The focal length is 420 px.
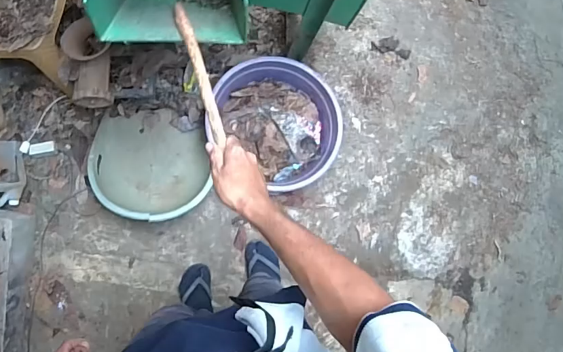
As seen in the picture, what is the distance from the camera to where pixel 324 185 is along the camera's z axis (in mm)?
1544

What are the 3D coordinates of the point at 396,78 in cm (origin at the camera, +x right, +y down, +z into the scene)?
(47.9, -40.1, 164.0)

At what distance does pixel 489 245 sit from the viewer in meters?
1.628

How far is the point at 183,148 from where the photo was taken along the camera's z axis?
1.461 metres

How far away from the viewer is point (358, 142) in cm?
156.8

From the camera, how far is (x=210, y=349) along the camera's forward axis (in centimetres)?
44.4

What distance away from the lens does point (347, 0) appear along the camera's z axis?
95.2 centimetres

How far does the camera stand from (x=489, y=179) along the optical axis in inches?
66.06

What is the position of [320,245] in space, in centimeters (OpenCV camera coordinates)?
(4.9, 8.3, 50.9)

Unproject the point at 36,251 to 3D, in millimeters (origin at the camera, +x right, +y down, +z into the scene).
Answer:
(-911, 273, 1352)

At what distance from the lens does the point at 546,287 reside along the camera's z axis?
5.507ft

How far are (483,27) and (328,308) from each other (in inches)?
72.37

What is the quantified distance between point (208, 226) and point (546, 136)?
172.8 cm

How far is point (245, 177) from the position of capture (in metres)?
0.583

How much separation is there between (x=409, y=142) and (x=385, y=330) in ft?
4.386
